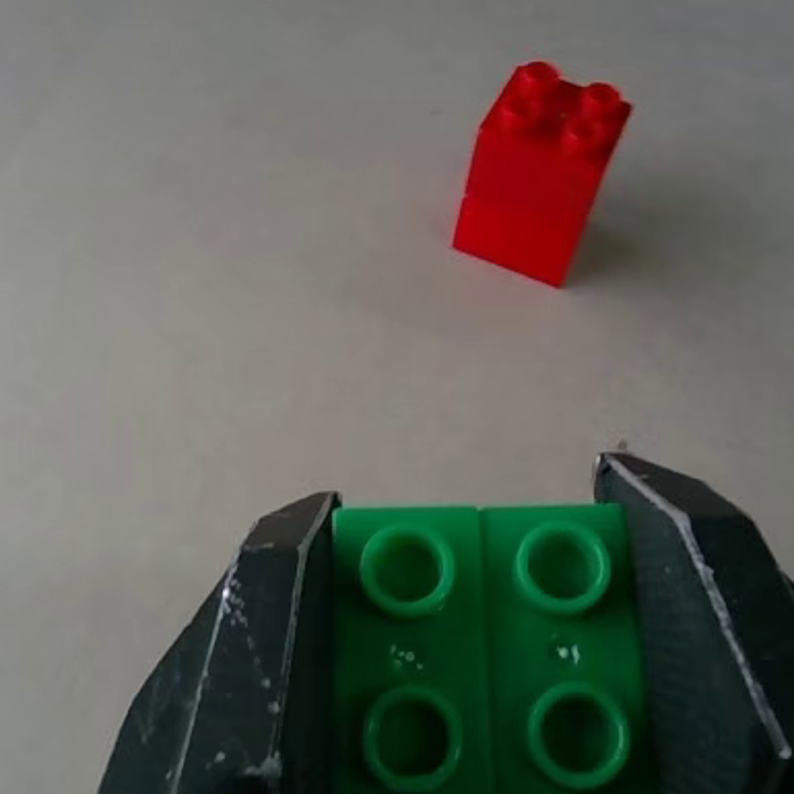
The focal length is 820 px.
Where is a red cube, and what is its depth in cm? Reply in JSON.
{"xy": [541, 180], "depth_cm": 19.0}
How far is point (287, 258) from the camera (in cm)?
21.0
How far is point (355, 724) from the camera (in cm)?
7.9
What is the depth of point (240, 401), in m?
0.187
